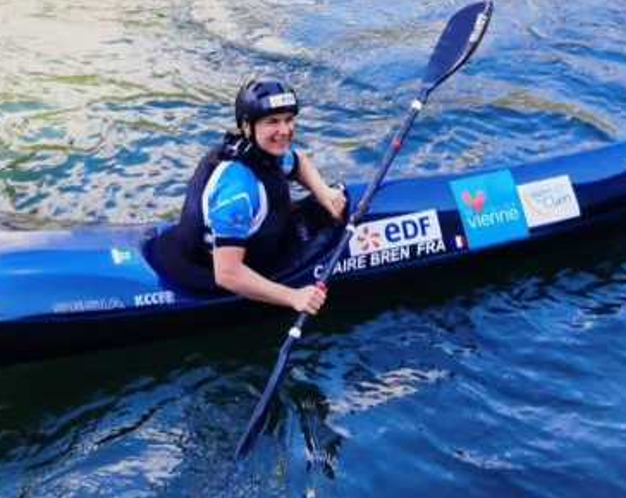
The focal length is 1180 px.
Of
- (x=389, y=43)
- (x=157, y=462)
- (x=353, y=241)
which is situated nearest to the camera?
(x=157, y=462)

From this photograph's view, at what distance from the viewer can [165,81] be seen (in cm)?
817

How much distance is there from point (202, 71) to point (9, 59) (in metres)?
1.42

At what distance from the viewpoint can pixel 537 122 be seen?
781 centimetres

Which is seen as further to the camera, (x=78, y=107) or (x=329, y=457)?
(x=78, y=107)

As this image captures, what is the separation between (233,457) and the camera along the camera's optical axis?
4.97 m

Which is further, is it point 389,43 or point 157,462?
point 389,43

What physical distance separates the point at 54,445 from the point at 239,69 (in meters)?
3.99

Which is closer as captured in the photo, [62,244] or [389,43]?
[62,244]

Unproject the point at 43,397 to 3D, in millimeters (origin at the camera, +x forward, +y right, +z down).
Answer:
(5359, -1230, 680)

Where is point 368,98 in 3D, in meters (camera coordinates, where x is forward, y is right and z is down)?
(8.05, 0.38, -1.03)

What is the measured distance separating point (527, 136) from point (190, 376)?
125 inches

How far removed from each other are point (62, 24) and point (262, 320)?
422 cm

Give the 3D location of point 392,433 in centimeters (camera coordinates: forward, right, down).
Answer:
(521, 35, 81)

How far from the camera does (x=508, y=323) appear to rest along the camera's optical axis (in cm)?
594

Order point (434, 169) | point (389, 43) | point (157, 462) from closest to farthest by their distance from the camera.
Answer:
point (157, 462) < point (434, 169) < point (389, 43)

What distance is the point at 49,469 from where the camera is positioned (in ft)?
16.2

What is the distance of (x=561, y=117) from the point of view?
7883 mm

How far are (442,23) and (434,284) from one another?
12.0 feet

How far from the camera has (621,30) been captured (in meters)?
9.17

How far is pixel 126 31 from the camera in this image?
8944 millimetres

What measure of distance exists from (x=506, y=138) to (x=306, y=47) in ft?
6.20

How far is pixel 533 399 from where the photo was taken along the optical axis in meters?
5.42
